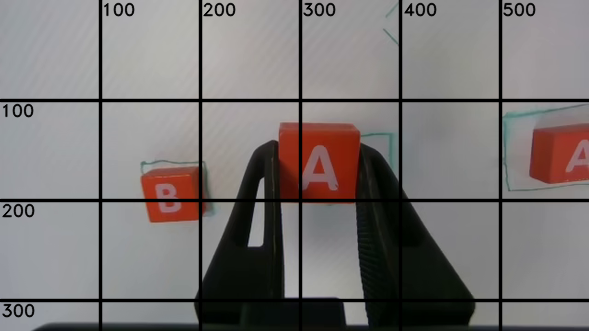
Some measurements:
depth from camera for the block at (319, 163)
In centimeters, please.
10.9
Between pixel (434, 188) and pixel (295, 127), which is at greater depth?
pixel (434, 188)
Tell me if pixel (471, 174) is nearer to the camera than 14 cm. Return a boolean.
False
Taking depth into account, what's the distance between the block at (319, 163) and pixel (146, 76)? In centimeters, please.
11.9
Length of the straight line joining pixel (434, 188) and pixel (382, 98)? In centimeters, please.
6.5
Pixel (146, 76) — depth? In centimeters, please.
16.6
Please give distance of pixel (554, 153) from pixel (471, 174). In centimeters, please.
4.1
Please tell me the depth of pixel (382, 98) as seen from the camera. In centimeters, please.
16.8
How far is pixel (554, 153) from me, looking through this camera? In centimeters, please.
16.0
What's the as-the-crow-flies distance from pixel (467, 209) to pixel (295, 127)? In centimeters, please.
13.8
